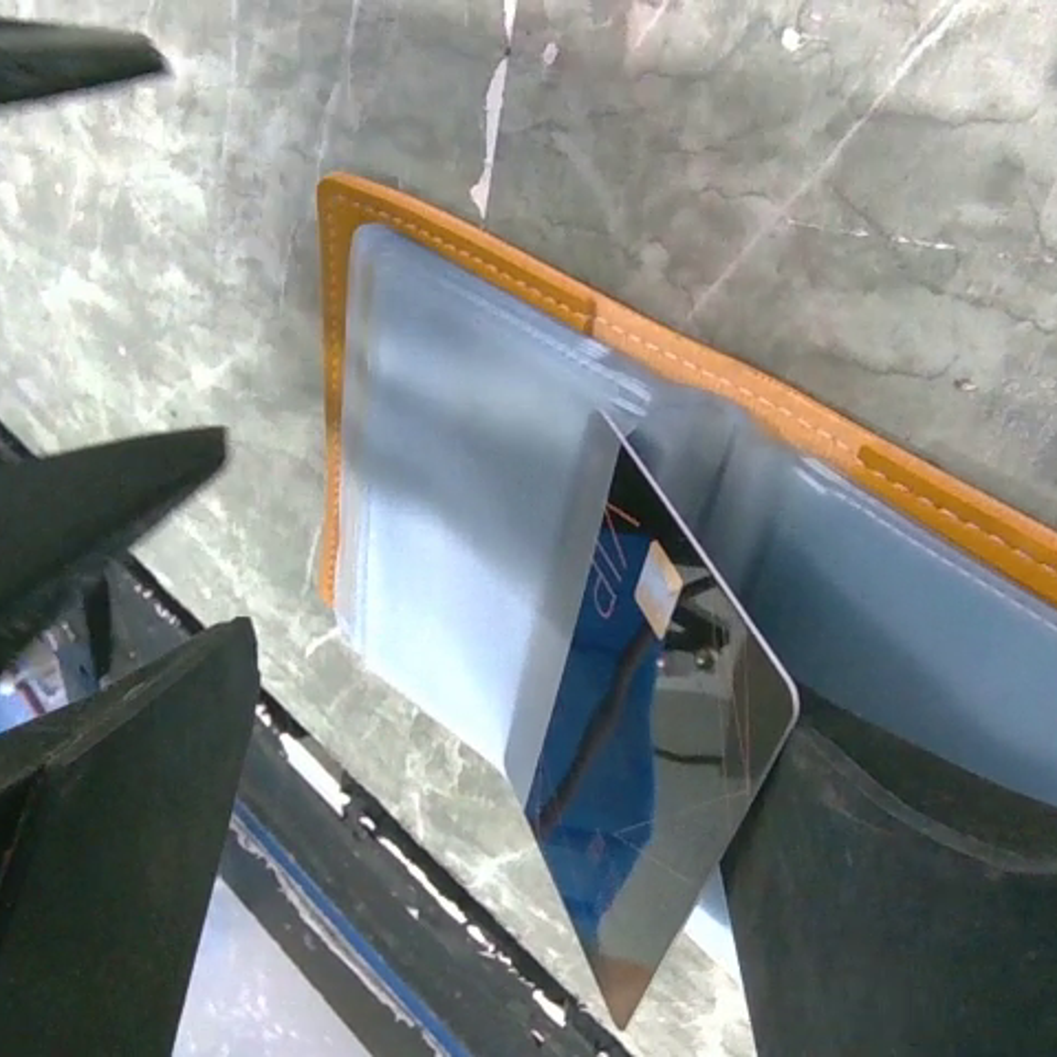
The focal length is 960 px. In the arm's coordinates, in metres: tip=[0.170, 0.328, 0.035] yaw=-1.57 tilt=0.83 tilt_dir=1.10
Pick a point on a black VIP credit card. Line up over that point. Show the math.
Black VIP credit card: at (674, 694)
Spot straight below the gripper: (547, 598)
Gap right in the image ≈ 0.031 m
Gap up in the image ≈ 0.003 m
Image right, in the arm's axes = (cos(yaw), sin(yaw)) = (cos(-1.57), sin(-1.57)) = (0.001, -1.000)
Image up, in the arm's axes = (-sin(yaw), cos(yaw)) = (1.000, 0.001)
Move = gap right * image right + gap up * image up = 0.031 * (0.001, -1.000) + 0.003 * (1.000, 0.001) = (0.003, -0.031) m
Target = tip + move = (0.170, 0.328) + (0.003, -0.031) = (0.173, 0.297) m
Length of the move = sqrt(0.003^2 + (-0.031)^2) = 0.031 m
Lined up already (within 0.02 m)? 0.031 >= 0.02, so no
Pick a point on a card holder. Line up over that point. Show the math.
Card holder: at (467, 335)
Spot straight below the gripper: (547, 598)
Gap right in the image ≈ -0.022 m
Gap up in the image ≈ 0.040 m
Image right, in the arm's axes = (cos(yaw), sin(yaw)) = (cos(-1.57), sin(-1.57)) = (0.001, -1.000)
Image up, in the arm's axes = (-sin(yaw), cos(yaw)) = (1.000, 0.001)
Move = gap right * image right + gap up * image up = -0.022 * (0.001, -1.000) + 0.040 * (1.000, 0.001) = (0.040, 0.022) m
Target = tip + move = (0.170, 0.328) + (0.040, 0.022) = (0.210, 0.350) m
Length of the move = sqrt(0.040^2 + 0.022^2) = 0.046 m
Lined up already (within 0.02 m)? 0.046 >= 0.02, so no
